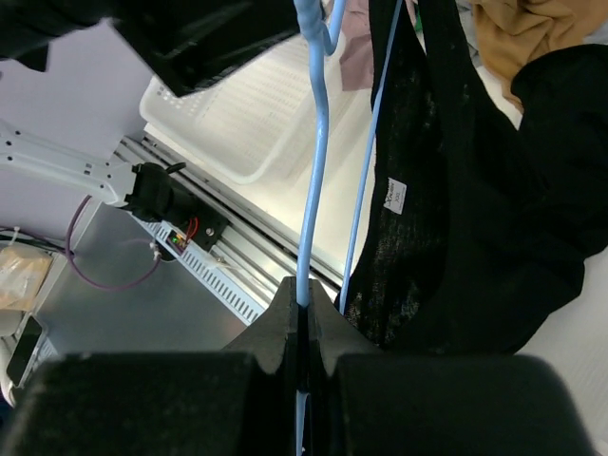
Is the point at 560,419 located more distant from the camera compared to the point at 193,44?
nope
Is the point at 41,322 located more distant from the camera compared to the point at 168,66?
yep
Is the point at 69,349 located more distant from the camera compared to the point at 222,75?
yep
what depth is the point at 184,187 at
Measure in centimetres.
approximately 73 cm
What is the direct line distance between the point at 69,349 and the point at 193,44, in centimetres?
approximately 82 cm
